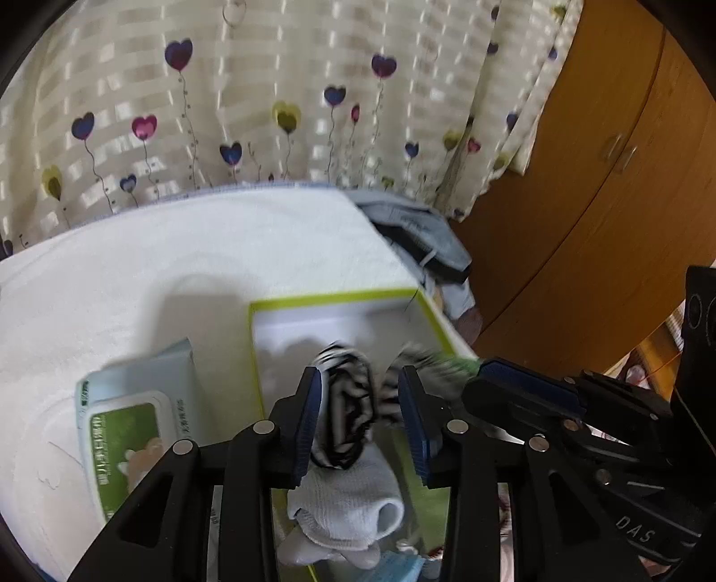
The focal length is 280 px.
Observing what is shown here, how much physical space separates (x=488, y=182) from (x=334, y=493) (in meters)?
0.929

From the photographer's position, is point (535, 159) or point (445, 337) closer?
point (445, 337)

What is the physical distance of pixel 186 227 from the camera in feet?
0.884

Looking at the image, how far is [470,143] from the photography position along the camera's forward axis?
2.177 feet

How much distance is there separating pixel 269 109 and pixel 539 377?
0.575 m

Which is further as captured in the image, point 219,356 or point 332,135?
point 332,135

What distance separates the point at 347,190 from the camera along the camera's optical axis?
24.48 inches

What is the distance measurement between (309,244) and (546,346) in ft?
2.785

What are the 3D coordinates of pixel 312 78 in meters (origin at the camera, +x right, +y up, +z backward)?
(-0.085, 0.424, -0.384)

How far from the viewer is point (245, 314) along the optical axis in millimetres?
228

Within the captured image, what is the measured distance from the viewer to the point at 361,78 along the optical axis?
448 mm

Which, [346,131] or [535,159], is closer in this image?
[346,131]

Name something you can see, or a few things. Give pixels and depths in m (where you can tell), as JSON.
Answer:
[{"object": "white towel", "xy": [157, 269], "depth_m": 0.227}, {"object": "wipes pack", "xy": [130, 421]}, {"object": "black-and-white striped sock", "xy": [347, 408], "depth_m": 0.138}]

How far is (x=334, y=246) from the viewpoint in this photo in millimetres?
315

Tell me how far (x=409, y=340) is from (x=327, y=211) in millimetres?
209

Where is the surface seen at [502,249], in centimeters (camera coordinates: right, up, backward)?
(49.6, 18.7, -83.7)

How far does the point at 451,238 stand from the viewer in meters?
0.634

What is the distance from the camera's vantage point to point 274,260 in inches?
10.91
